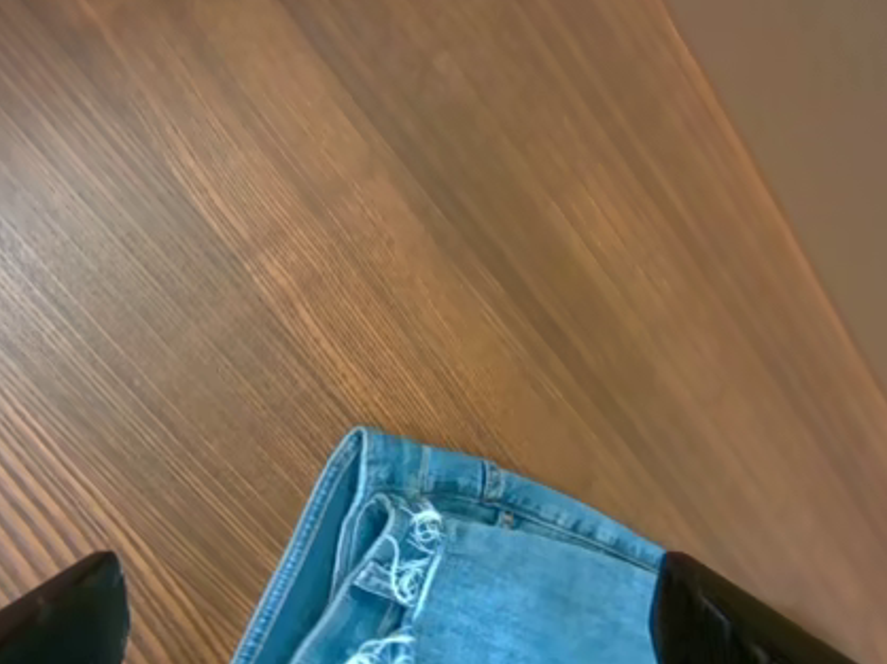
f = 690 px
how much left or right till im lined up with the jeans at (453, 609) Right: 2.9 cm
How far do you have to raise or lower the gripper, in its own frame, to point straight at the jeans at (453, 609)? Down: 20.0 cm
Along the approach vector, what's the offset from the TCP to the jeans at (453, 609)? 18.0 cm
